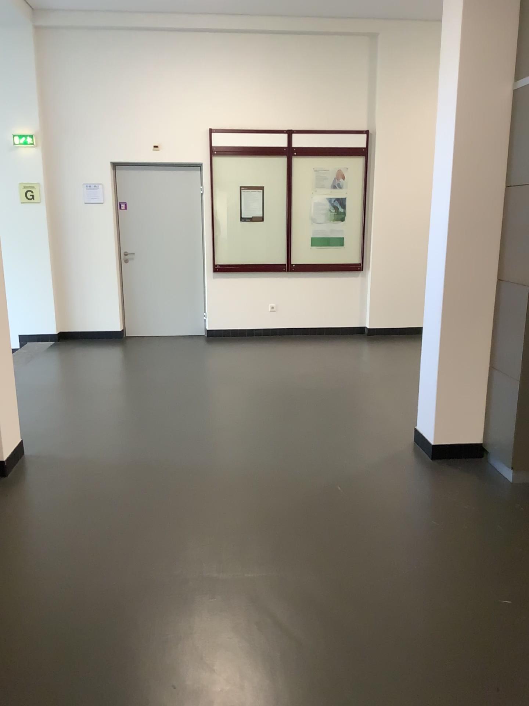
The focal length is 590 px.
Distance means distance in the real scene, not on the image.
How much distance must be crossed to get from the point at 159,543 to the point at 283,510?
0.65 metres

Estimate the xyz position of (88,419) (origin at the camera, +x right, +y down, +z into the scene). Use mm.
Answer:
(-1268, 487, 4195)

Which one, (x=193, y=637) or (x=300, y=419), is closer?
(x=193, y=637)

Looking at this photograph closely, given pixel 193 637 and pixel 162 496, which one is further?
pixel 162 496

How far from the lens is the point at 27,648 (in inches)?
79.0

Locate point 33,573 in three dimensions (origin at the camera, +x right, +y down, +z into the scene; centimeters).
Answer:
(-96, 92, 242)

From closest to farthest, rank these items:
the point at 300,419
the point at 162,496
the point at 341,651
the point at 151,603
the point at 341,651, the point at 151,603, the point at 162,496, the point at 300,419

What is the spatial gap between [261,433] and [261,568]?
1.55 m

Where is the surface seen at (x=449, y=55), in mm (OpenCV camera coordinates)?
(964, -1553, 3086)

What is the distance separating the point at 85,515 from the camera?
287 cm

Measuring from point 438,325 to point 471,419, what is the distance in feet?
2.07

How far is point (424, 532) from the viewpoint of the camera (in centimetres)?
274

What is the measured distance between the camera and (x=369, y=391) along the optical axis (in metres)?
4.84

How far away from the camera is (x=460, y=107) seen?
312 cm

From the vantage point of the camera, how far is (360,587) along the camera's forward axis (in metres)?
2.33

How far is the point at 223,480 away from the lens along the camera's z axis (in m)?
3.26

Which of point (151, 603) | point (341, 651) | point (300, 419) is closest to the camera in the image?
point (341, 651)

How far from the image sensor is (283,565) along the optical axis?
2.48m

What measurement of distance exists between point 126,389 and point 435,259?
279cm

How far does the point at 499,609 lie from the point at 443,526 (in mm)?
593

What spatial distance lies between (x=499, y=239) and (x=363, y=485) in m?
1.56

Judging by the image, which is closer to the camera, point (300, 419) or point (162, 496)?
point (162, 496)

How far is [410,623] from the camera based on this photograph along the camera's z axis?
6.97ft
